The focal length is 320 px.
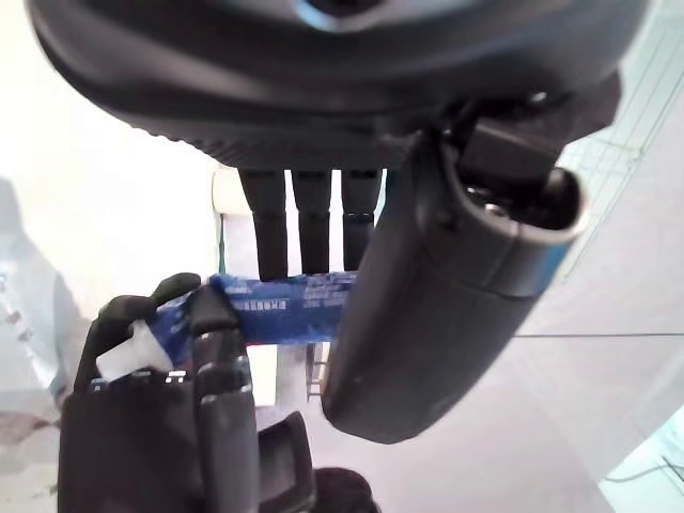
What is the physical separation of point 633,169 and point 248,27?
107.8 centimetres

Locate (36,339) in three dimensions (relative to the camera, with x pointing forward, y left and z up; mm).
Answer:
(144, 136, -32)

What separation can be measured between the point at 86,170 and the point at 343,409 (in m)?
0.173

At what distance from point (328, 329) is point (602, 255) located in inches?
40.87

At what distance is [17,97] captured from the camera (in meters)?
0.114

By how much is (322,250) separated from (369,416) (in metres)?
0.093

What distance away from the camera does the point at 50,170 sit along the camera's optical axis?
0.136m

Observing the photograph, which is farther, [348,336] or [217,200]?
[217,200]

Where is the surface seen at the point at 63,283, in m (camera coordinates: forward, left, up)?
(0.152, 0.131, -0.008)

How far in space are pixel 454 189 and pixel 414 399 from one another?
51mm

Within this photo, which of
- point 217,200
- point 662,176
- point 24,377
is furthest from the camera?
point 662,176

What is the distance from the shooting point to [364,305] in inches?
2.90

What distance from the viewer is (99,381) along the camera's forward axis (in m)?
0.167

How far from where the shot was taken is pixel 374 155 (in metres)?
0.068

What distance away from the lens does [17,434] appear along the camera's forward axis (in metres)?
0.174

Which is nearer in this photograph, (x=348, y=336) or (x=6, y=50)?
(x=348, y=336)

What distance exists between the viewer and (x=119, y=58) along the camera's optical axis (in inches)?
1.73

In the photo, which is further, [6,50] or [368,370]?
[6,50]

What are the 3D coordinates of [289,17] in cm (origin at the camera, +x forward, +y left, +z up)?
(4.0, 0.7, 3.0)

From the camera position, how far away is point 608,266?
0.919m

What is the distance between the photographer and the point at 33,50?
0.120 meters

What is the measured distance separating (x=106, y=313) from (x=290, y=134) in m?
0.163

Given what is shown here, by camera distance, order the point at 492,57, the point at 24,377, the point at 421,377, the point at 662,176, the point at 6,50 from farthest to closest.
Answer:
the point at 662,176, the point at 24,377, the point at 6,50, the point at 421,377, the point at 492,57
